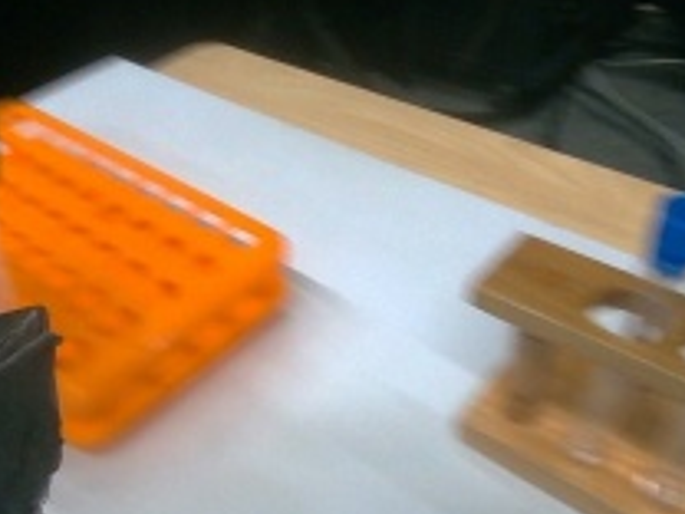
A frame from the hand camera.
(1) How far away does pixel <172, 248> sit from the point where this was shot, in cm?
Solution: 32.6 cm.
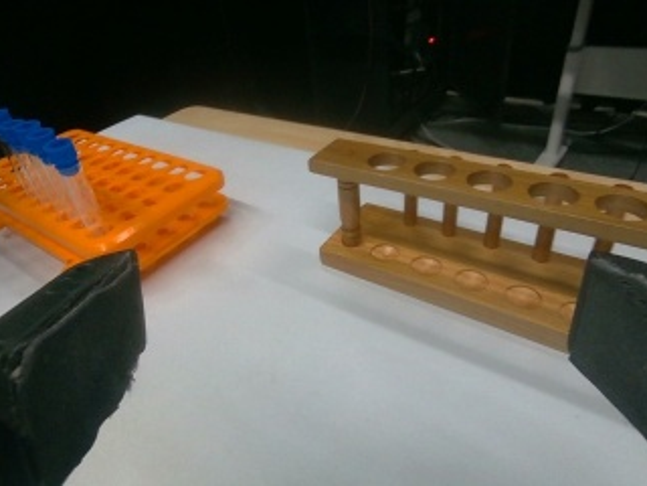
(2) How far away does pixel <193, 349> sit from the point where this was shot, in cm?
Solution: 27.1 cm.
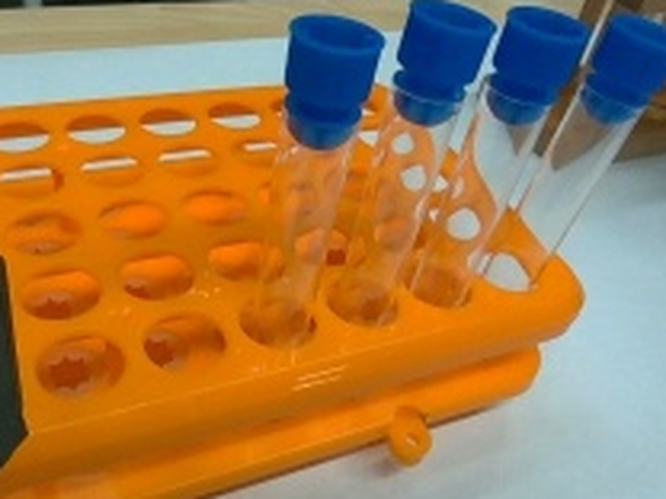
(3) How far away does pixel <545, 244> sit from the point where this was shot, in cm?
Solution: 18.0 cm.
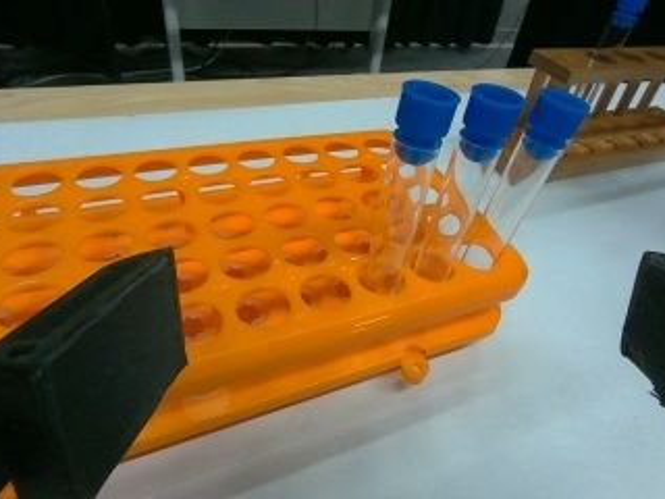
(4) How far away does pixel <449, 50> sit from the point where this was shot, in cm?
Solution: 243.1 cm.
